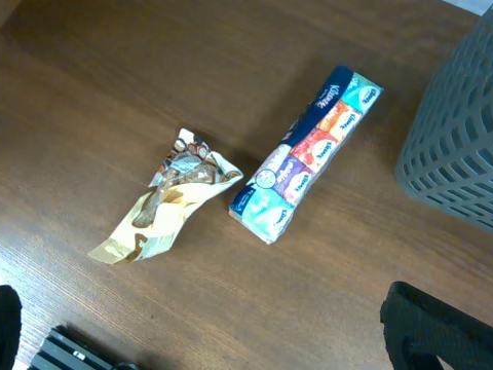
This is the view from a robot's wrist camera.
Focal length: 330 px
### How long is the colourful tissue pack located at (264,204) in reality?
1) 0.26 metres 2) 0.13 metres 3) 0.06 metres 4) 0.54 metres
1

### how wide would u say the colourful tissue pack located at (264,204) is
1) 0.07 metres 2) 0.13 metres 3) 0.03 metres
1

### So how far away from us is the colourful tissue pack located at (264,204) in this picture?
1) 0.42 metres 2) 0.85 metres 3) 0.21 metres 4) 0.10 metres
1

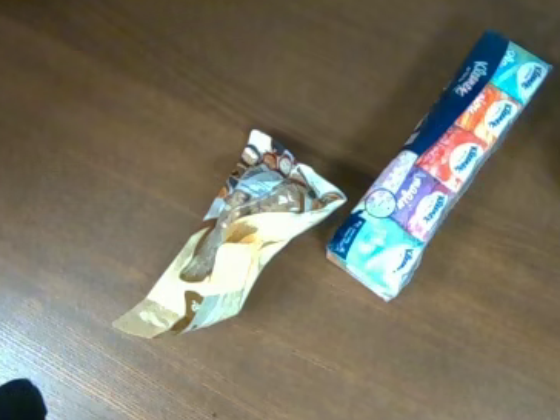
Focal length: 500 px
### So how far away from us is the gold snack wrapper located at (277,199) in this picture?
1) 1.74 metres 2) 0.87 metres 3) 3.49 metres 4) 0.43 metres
4

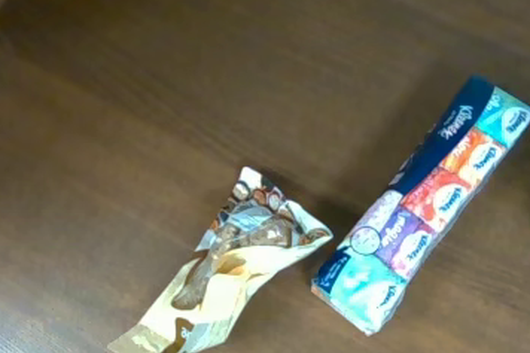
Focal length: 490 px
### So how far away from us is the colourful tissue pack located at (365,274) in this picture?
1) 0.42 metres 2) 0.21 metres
1

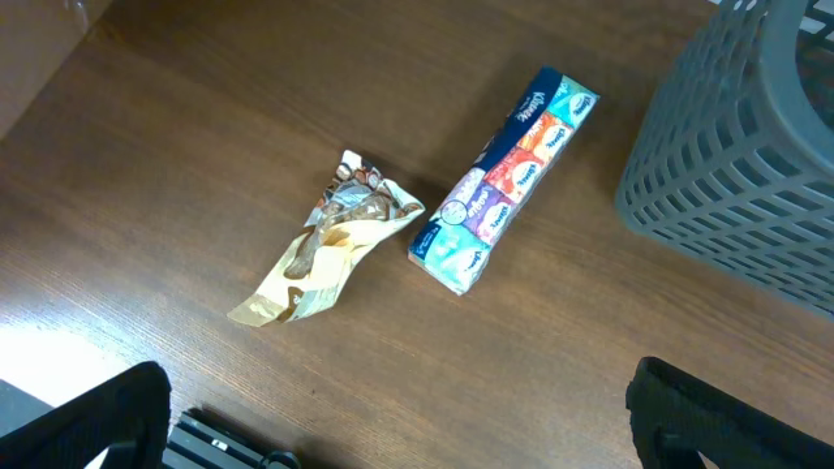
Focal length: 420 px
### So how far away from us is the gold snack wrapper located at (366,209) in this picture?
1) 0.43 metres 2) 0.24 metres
1

